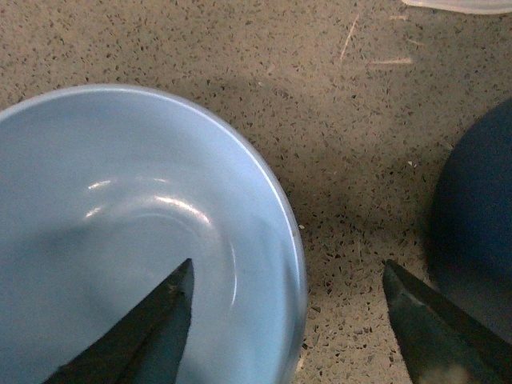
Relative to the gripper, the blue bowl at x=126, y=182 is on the left.
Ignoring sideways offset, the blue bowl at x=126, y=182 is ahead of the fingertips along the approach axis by 5.0 cm.
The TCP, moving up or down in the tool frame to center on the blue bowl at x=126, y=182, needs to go 0.4 cm up.
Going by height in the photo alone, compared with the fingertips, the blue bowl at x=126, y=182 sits higher.
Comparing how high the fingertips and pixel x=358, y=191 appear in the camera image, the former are lower.
